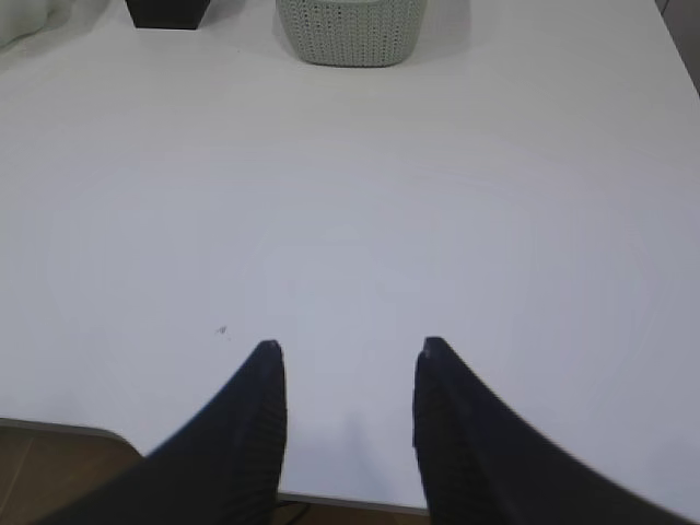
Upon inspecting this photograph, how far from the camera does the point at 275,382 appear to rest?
101 mm

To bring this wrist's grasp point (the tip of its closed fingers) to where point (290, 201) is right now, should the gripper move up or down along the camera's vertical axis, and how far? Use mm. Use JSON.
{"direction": "up", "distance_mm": 58}

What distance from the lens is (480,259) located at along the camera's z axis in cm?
39.9

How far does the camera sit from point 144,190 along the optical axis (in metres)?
0.453

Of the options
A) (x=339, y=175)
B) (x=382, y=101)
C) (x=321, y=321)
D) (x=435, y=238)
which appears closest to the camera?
(x=321, y=321)

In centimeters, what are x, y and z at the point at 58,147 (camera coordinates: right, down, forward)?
(-26.5, -8.5, 48.8)

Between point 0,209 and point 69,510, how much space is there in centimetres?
46.5

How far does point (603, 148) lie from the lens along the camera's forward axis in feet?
1.529

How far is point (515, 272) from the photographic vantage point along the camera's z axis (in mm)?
392

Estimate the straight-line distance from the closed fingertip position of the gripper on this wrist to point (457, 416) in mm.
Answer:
40

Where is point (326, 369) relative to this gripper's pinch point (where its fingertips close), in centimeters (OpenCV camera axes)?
(-1.6, 5.8, 23.0)

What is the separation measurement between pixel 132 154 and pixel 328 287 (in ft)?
0.747

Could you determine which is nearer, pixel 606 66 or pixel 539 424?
pixel 539 424

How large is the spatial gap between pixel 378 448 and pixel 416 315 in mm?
94

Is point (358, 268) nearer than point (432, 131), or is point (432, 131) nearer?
point (358, 268)

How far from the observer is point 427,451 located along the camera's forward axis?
107mm

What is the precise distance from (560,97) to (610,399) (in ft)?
0.966

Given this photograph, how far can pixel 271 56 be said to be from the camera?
56.5 centimetres

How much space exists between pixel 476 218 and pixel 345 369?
0.532ft

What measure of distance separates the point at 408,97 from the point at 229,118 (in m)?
0.172

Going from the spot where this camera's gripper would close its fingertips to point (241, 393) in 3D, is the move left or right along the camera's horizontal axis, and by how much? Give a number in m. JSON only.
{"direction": "left", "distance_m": 0.018}

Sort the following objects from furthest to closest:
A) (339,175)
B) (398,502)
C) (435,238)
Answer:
(339,175) > (435,238) > (398,502)

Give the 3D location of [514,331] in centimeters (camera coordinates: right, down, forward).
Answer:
(11.0, 6.1, 36.3)

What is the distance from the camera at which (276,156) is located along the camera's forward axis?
0.474 m

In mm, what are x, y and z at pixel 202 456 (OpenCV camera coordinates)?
(-20, 30, 74)

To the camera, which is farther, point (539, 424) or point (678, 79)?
point (678, 79)

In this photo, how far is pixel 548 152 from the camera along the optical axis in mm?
466
